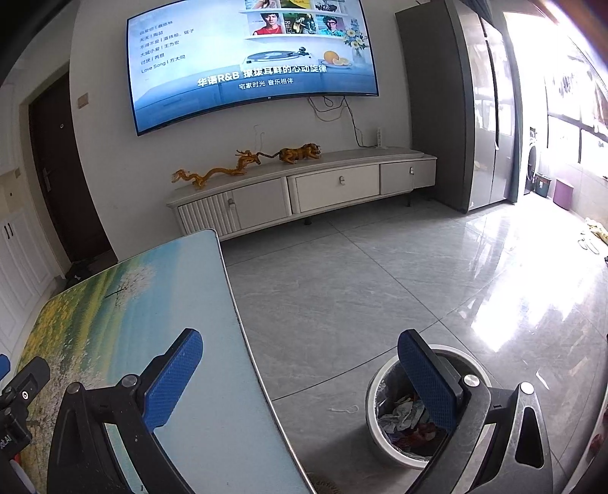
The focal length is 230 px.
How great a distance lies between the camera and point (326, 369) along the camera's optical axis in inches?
26.16

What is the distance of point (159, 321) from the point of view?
0.878ft

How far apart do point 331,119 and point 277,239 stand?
895mm

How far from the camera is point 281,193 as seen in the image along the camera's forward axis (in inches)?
47.58

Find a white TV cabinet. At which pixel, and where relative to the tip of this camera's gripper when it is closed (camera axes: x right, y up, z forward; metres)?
[304,194], offset (0.022, 0.424, 1.130)

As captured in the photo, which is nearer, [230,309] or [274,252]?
[230,309]

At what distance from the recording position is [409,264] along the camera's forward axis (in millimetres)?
1034

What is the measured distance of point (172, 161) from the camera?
1.125m

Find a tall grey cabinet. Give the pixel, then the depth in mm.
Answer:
(464,114), 1036 mm

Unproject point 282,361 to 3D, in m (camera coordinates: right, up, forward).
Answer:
(-0.058, -0.313, 0.710)

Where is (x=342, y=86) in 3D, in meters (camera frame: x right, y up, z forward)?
(0.265, 1.128, 1.156)

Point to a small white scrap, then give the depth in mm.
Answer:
(349, 410), 543 mm

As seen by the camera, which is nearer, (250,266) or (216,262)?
(216,262)

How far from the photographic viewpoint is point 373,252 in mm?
1149

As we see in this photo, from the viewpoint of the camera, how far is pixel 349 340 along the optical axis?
74.6 centimetres

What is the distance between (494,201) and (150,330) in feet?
7.717

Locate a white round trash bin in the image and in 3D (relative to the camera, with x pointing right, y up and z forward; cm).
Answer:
[377, 432], at (12.0, -25.9, 27.9)

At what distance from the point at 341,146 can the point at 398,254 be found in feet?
2.872

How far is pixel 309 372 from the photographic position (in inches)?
26.14

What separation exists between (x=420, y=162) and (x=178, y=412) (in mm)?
1787
